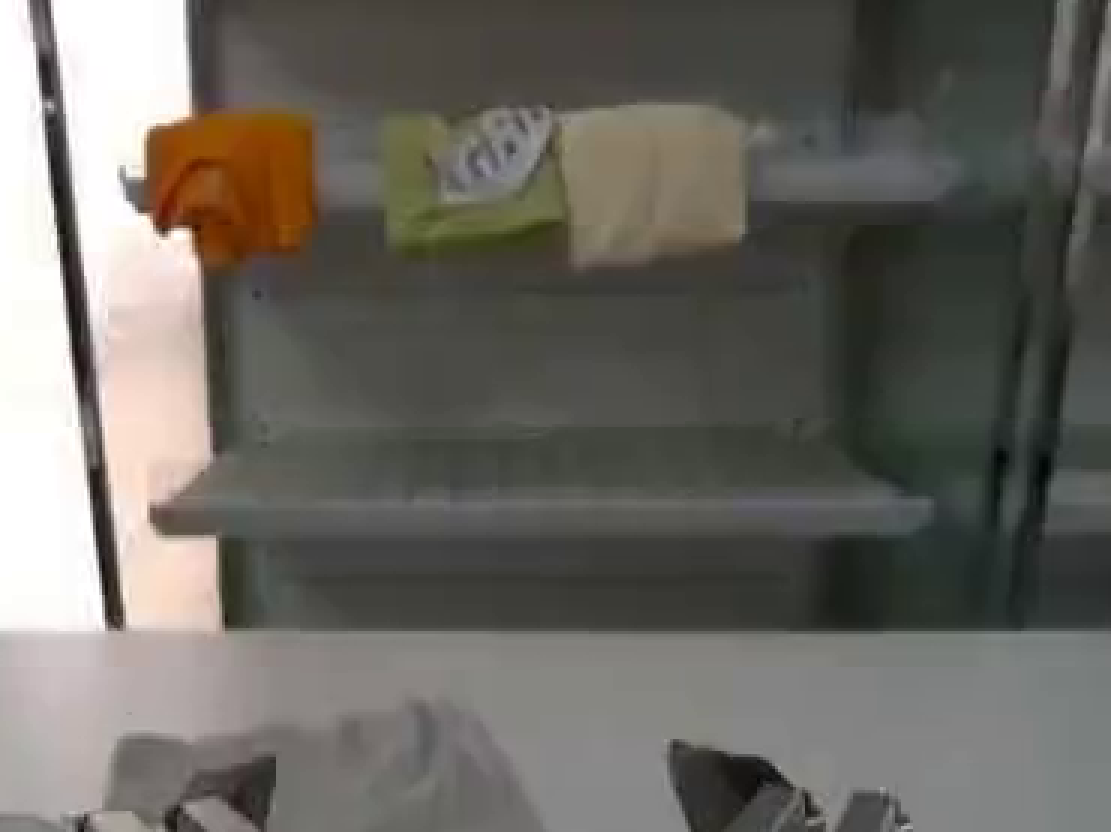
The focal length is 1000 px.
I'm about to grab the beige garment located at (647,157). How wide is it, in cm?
~18.7 cm
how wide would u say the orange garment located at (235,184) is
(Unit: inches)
~7.0 in
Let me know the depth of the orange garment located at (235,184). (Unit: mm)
~1048 mm
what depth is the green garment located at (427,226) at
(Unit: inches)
~41.3 in
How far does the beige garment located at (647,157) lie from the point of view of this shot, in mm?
~1033 mm
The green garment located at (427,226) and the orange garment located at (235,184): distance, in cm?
~20.8 cm
